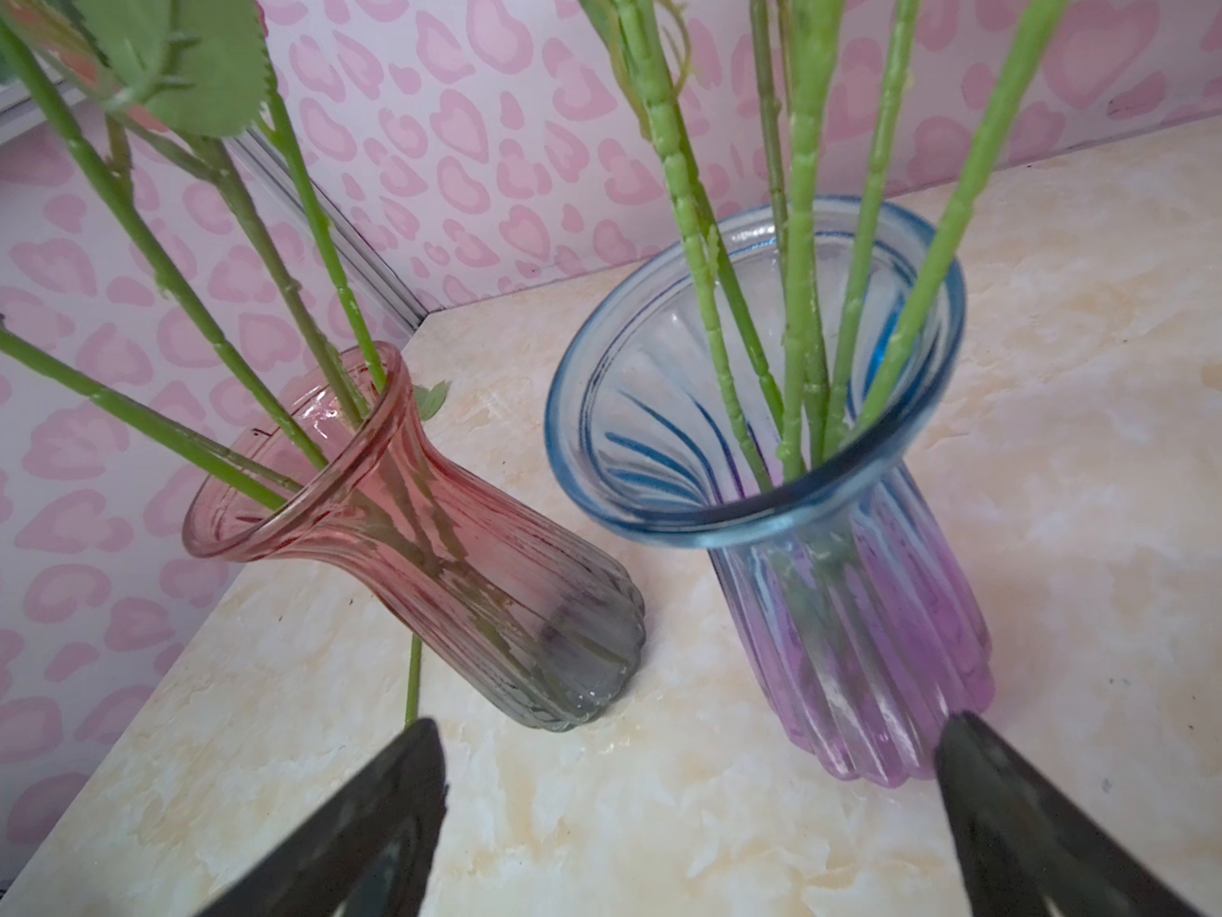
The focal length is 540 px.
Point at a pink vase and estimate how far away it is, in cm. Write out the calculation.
Position in the image: (510, 595)
Edge pixels: (251, 429), (644, 631)
Size in the image = sqrt((644 - 251)^2 + (631 - 429)^2) = 442 px
Physical size ≈ 22.1 cm
Depth = focal length * physical size / size in the image = 540 * 22.1 / 442 = 27.0 cm
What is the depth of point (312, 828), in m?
0.069
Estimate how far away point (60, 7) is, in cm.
10.3
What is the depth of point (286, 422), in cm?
20.1
